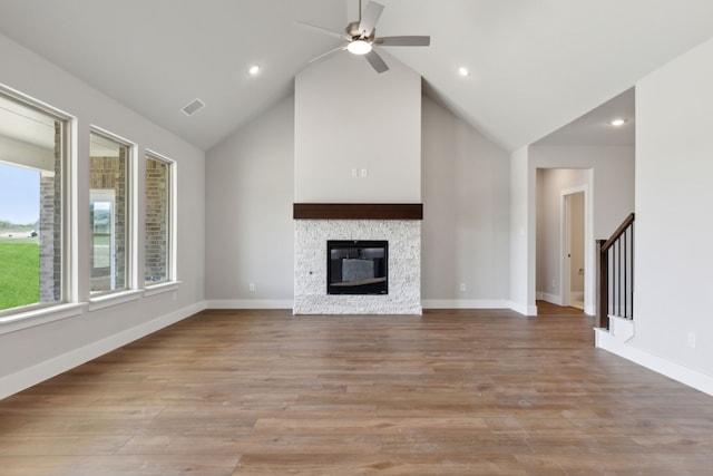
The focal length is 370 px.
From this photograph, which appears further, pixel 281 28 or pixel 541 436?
pixel 281 28

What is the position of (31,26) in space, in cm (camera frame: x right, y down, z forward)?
(-228, -148, 260)

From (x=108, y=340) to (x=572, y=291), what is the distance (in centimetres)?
706

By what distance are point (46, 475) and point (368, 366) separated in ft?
7.17

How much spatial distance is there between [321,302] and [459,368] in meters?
2.78

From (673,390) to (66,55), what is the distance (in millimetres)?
5320

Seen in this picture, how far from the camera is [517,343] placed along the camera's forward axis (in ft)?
13.0

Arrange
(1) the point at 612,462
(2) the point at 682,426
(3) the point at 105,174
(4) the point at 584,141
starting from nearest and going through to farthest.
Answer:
(1) the point at 612,462, (2) the point at 682,426, (3) the point at 105,174, (4) the point at 584,141

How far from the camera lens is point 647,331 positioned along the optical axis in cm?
325

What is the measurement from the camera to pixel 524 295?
5.59 metres

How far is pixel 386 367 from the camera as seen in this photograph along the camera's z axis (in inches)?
128

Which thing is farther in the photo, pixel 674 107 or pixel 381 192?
pixel 381 192

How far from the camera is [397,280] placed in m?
5.65

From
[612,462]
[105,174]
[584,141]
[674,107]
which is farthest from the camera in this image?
[584,141]

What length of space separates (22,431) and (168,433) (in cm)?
83

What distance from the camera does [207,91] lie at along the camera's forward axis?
4566 millimetres

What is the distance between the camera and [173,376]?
3014mm

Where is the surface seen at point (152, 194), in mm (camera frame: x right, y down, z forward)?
(-2615, -556, 4738)

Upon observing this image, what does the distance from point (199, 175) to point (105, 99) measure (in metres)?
2.29

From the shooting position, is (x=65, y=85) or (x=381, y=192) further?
(x=381, y=192)

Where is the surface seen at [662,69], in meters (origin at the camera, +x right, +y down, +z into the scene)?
(2.55, -1.40, 3.09)

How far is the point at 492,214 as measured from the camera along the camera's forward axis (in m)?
6.11

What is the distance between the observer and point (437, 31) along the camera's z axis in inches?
171
